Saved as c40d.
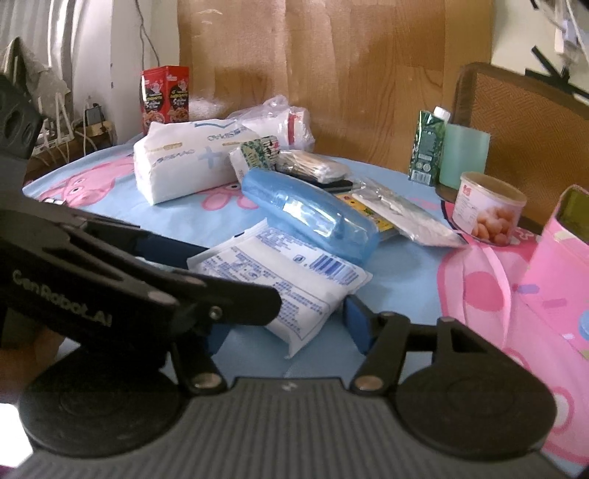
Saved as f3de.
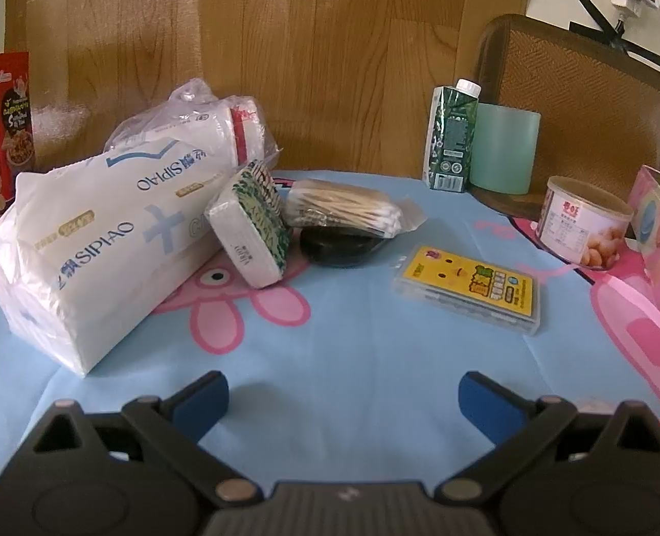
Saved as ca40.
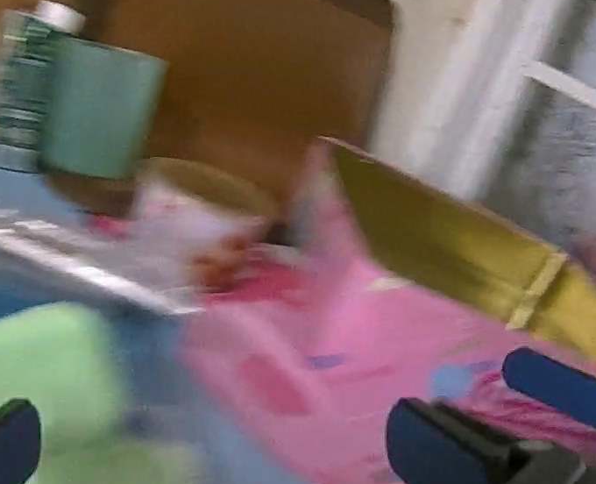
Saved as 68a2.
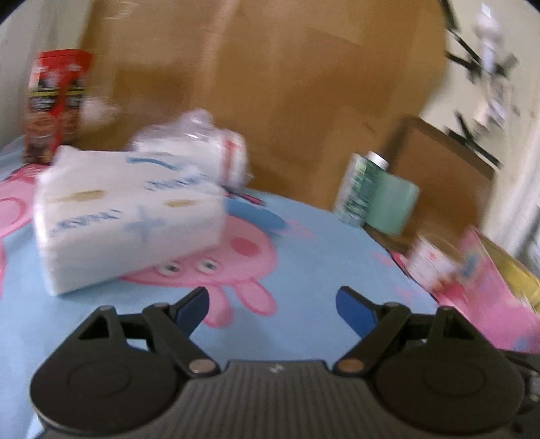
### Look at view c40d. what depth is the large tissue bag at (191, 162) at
11.4 in

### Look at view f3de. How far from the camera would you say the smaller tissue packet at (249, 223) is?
7.7 in

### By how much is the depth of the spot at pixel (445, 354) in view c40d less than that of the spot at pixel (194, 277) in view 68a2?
5.0 in

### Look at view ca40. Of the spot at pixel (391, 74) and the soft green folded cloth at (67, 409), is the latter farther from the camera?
No

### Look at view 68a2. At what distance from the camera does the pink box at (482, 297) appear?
9.6 in

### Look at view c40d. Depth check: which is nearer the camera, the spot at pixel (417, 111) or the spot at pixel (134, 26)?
The spot at pixel (417, 111)

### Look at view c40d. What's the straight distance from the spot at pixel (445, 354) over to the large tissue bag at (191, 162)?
11.8 in

